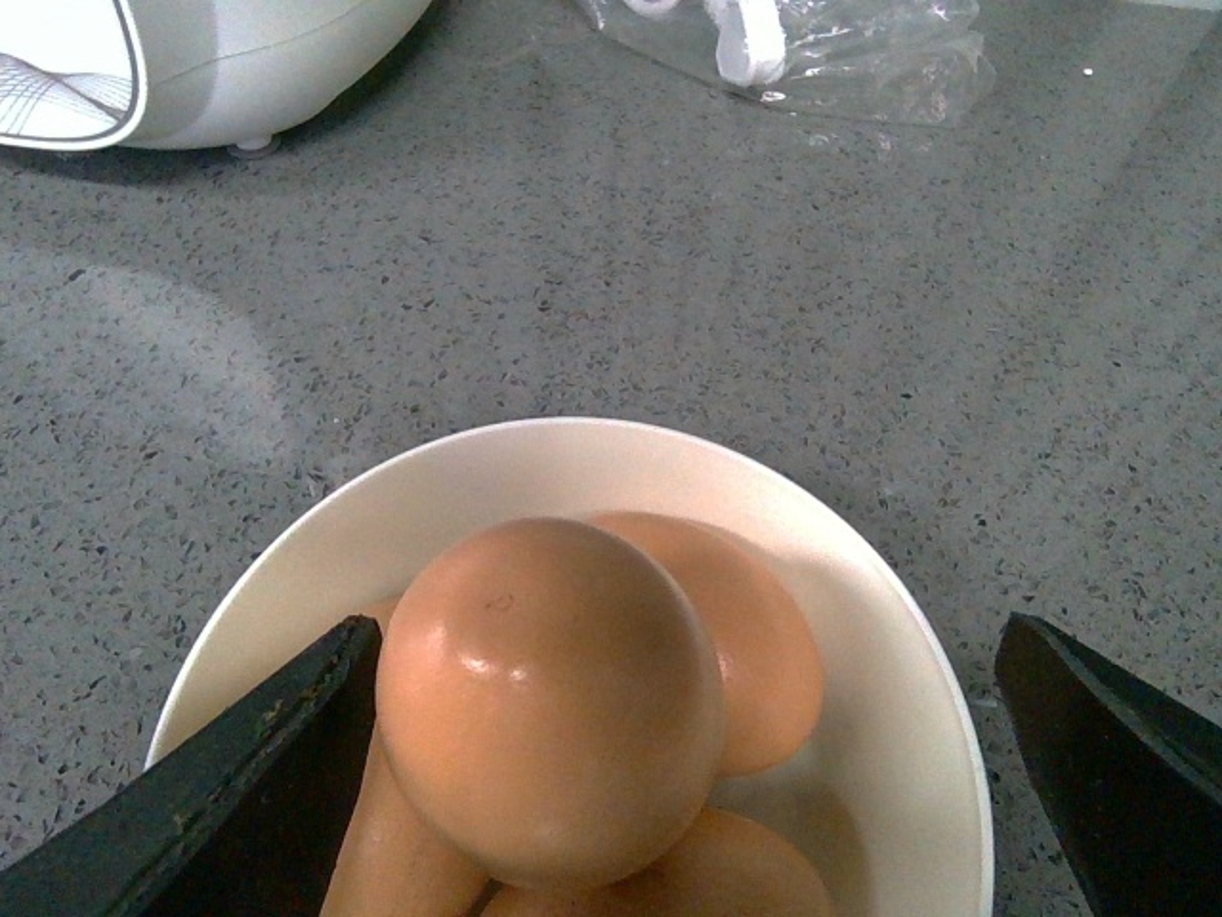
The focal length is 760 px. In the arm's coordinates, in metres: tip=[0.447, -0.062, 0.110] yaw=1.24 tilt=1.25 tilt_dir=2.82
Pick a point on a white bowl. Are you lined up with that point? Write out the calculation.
White bowl: at (884, 793)
Where the gripper would land, going straight down: (672, 638)
Gap right in the image ≈ 0.034 m
Gap up in the image ≈ -0.010 m
Image right, in the arm's axes = (cos(yaw), sin(yaw)) = (cos(1.24), sin(1.24)) = (0.325, 0.946)
Image up, in the arm's axes = (-sin(yaw), cos(yaw)) = (-0.946, 0.325)
Move = gap right * image right + gap up * image up = 0.034 * (0.325, 0.946) + (-0.010) * (-0.946, 0.325) = (0.021, 0.029) m
New position = tip + move = (0.447, -0.062) + (0.021, 0.029) = (0.468, -0.033) m
Distance to move = sqrt(0.021^2 + 0.029^2) = 0.036 m
Lined up (within 0.02 m)? 0.036 >= 0.02, so no
